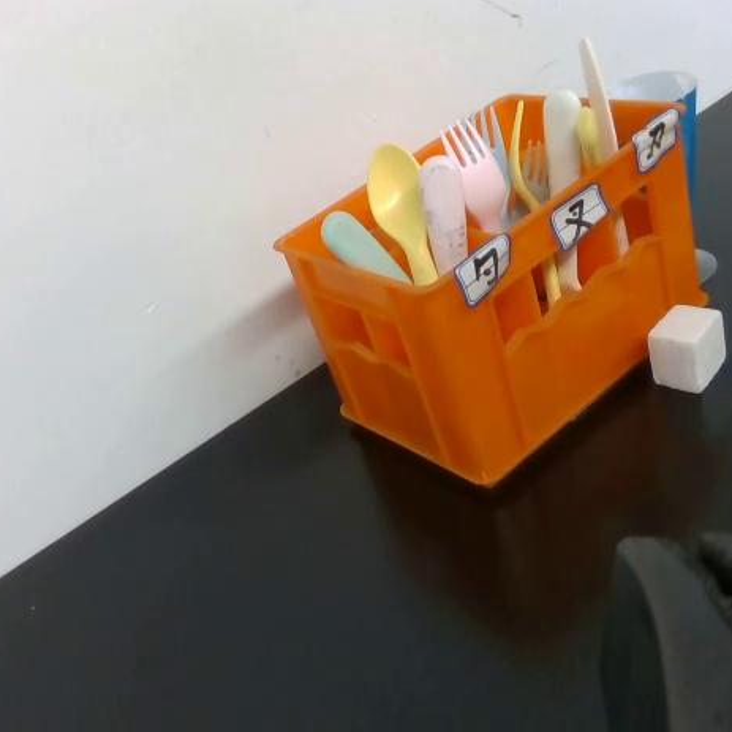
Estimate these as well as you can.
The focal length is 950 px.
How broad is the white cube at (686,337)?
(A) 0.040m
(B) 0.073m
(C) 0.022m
(A) 0.040m
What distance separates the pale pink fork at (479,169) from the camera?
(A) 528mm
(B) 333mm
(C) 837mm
(A) 528mm
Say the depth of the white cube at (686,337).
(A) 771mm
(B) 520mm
(B) 520mm
